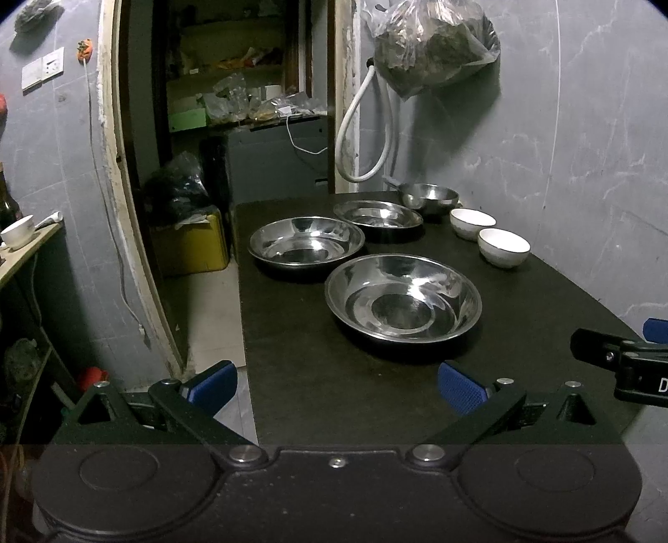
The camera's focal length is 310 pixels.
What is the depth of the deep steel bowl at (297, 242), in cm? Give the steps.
Physical size ≈ 16.5 cm
Opposite edges: (248, 244), (364, 241)
Size in pixels = √((364 − 248)² + (244 − 241)²) = 116 px
Distance from the camera = focal length × physical size / size in pixels = 310 × 16.5 / 116 = 44.1 cm
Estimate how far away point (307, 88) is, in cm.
169.9
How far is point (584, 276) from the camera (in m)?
0.384
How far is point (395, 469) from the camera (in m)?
0.054
